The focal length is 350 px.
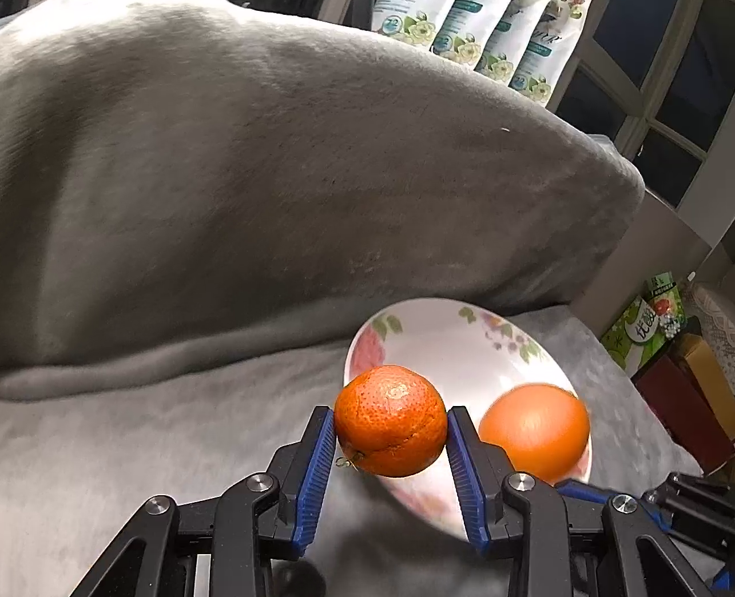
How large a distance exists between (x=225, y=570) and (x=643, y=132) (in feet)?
6.91

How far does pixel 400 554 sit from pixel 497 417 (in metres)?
0.09

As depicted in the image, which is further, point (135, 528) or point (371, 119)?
point (371, 119)

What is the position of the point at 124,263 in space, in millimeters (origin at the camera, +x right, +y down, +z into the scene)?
(-113, -19, 136)

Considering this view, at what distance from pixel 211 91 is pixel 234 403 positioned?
160 mm

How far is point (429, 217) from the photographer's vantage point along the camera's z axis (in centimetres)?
21.2

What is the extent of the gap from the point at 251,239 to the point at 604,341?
75.8 cm

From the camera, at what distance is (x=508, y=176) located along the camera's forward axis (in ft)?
0.69

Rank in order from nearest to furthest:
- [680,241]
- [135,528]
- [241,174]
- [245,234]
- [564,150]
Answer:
[135,528], [241,174], [245,234], [564,150], [680,241]

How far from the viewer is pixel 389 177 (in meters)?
0.18

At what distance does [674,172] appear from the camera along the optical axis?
1155mm

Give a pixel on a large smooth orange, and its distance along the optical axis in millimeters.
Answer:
(535, 432), 158 millimeters

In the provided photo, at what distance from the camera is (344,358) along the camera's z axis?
0.777 feet

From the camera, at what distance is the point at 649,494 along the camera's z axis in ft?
0.32

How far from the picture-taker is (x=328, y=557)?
0.444ft

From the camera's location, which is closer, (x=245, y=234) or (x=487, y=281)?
(x=245, y=234)

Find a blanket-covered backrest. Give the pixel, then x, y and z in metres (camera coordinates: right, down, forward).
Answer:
(226,174), at (-0.058, -0.051, 0.130)

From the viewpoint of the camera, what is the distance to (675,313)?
0.50 m

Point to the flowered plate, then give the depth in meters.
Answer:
(426, 329), 0.251 meters

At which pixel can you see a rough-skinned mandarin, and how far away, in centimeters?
(390, 429), 10.0 centimeters

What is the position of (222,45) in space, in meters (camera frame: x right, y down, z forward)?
(-0.056, -0.096, 0.099)
